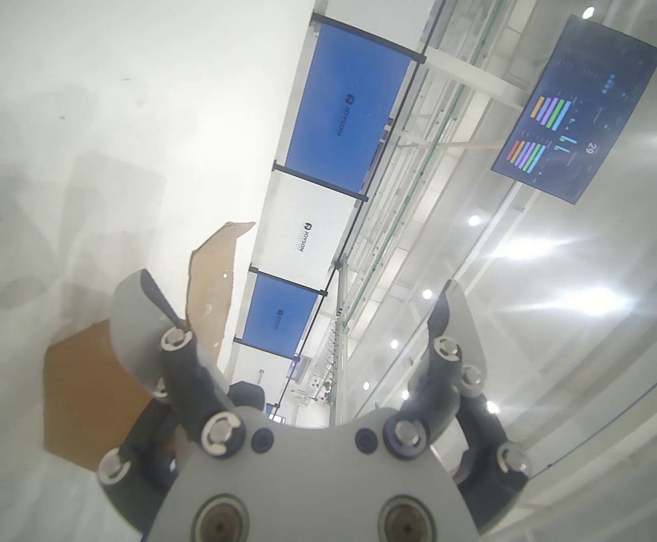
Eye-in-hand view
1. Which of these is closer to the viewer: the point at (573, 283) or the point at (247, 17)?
point at (247, 17)
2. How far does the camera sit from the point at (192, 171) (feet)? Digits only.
0.7
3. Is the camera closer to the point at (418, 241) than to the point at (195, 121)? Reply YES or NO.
NO
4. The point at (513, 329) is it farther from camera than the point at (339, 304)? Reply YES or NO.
NO
